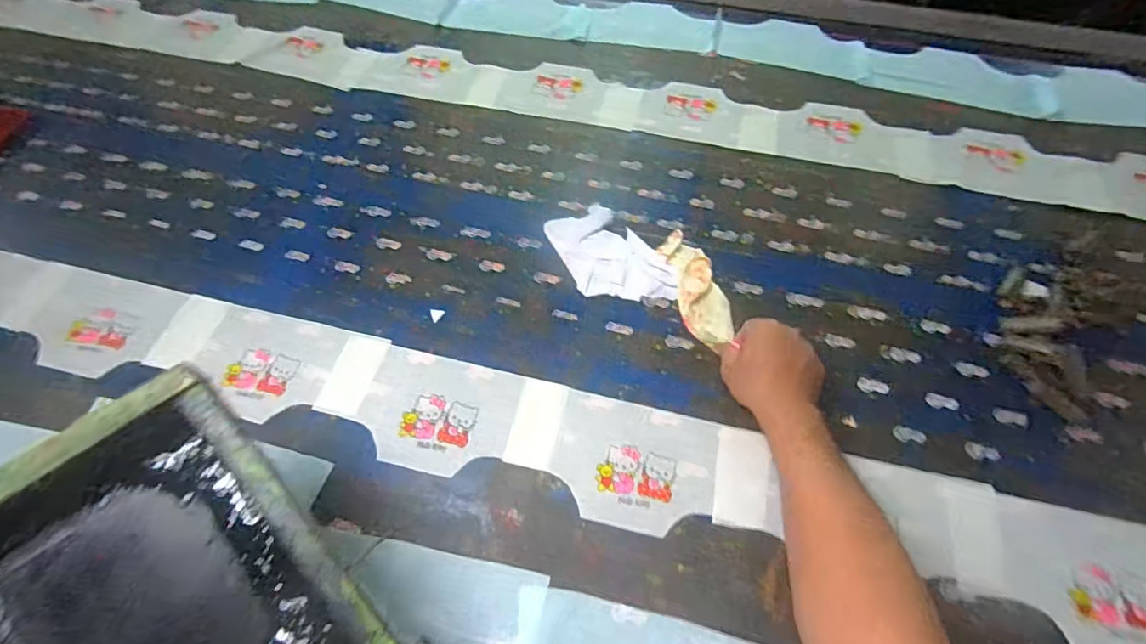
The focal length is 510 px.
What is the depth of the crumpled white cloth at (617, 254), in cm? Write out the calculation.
Edges: (544, 224), (676, 299)
True size ≈ 20.3 cm
Size in the image = sqrt((676 - 544)^2 + (299 - 224)^2) = 152 px
Depth = focal length * true size / size in the image = 510 * 20.3 / 152 = 68.1 cm
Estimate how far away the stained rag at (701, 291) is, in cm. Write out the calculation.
Edges: (670, 234), (722, 351)
True size ≈ 16.6 cm
Size in the image = sqrt((722 - 670)^2 + (351 - 234)^2) = 128 px
Depth = focal length * true size / size in the image = 510 * 16.6 / 128 = 66.1 cm
